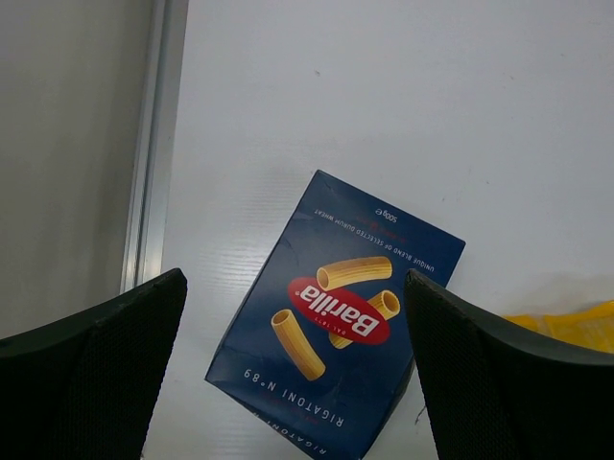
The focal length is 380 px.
Prompt: Please say distance from gripper finger tip until the box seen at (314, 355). (Unit: cm) A rough figure will do. Don't use digits.
Response: Sixteen centimetres.

Prompt: Forward gap along the gripper's pointing direction between gripper tips and the yellow bag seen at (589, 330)? (Unit: cm) A rough figure will do. Don't use digits.
Response: Six centimetres.

Prompt: quick check: the yellow bag left or right of the tool tip
Response: Right.

